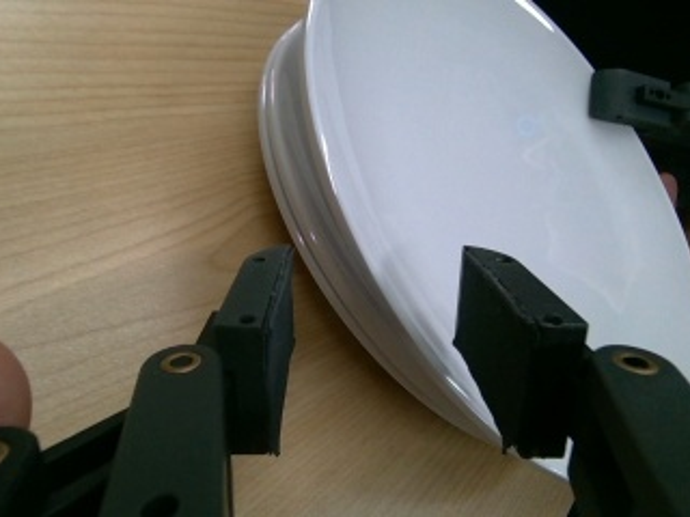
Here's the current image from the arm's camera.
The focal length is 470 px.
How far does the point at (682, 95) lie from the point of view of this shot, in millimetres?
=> 227
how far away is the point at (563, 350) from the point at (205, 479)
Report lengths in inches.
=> 2.1
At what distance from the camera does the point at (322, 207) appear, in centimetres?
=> 10.8
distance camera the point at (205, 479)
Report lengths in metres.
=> 0.047
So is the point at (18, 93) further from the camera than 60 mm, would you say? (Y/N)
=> Y
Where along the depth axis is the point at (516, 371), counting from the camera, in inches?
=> 2.9
